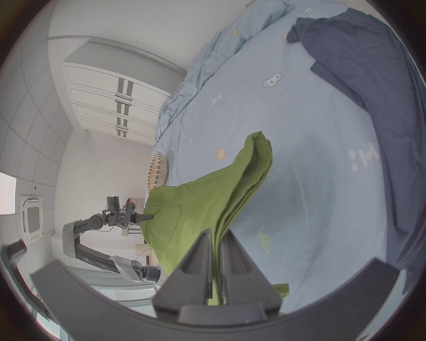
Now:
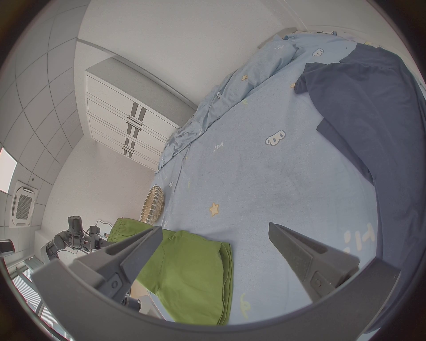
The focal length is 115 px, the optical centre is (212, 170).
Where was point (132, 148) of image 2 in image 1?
[125, 126]
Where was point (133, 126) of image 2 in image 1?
[122, 103]
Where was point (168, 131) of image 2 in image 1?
[160, 101]
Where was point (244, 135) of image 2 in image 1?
[242, 83]
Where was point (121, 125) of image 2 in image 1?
[109, 105]
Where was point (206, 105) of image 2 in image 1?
[197, 65]
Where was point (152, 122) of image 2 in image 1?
[142, 94]
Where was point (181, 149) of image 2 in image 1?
[177, 113]
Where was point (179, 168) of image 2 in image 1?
[178, 131]
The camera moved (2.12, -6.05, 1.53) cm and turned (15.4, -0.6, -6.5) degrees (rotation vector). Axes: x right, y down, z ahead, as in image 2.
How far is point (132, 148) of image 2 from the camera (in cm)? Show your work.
Same point in image 1: (125, 126)
Lens distortion: too large to triangulate
Depth by eye ≈ 185.4 cm
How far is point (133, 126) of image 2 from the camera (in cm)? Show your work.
Same point in image 1: (122, 103)
Lens distortion: too large to triangulate
Depth by eye ≈ 140.2 cm
